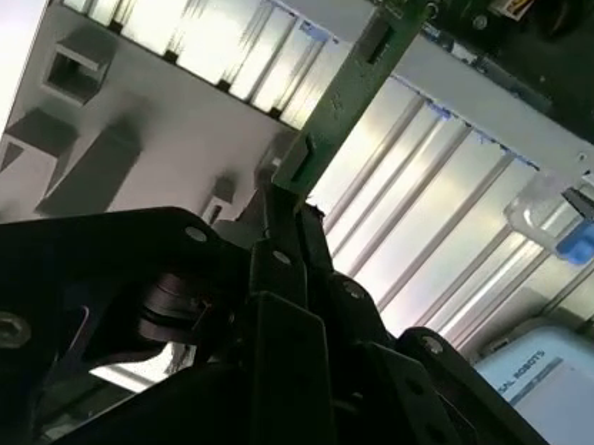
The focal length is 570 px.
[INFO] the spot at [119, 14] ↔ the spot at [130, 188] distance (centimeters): 12
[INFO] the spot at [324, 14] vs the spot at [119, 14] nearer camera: spot at [324, 14]
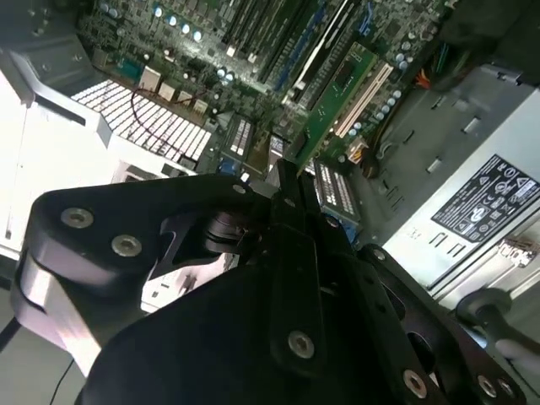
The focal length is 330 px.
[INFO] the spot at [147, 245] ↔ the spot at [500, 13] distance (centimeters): 28
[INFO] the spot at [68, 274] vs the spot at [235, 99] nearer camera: spot at [68, 274]
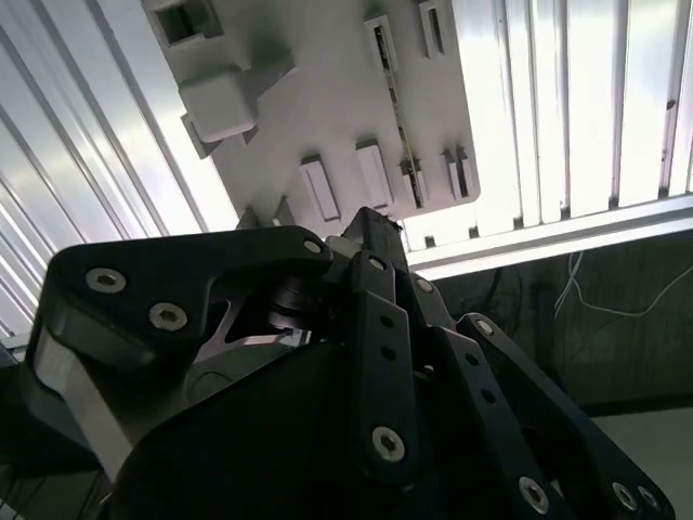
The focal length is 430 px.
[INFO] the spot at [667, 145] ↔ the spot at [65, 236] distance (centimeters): 54
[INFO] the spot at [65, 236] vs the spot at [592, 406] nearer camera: spot at [65, 236]
